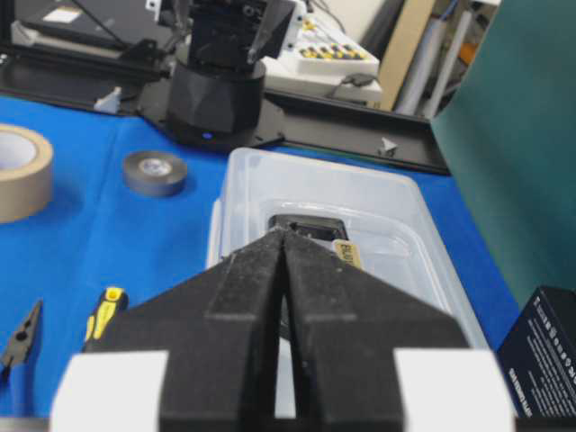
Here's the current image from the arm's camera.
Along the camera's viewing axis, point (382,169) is 75.8 cm out.
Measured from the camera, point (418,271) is 51.4 cm away.
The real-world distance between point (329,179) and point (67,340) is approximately 27.2 cm.
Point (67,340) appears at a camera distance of 43.5 cm.
